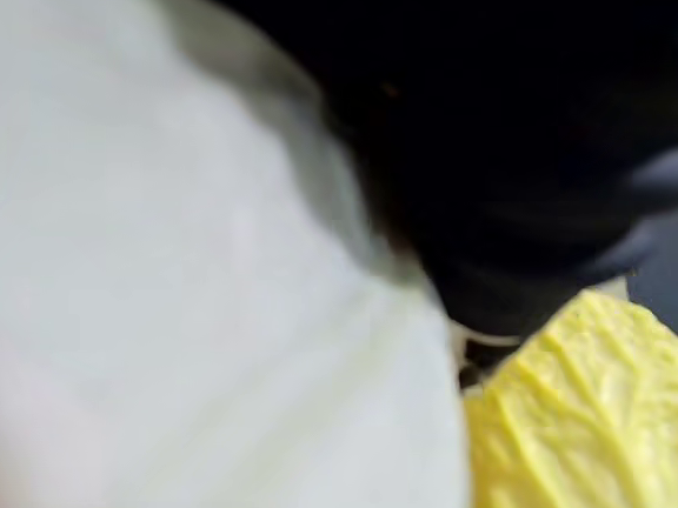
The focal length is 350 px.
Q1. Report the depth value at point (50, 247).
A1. Depth: 55 millimetres.

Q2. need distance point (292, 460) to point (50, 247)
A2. 54 millimetres or so.

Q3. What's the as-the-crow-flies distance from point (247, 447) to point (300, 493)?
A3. roughly 13 millimetres

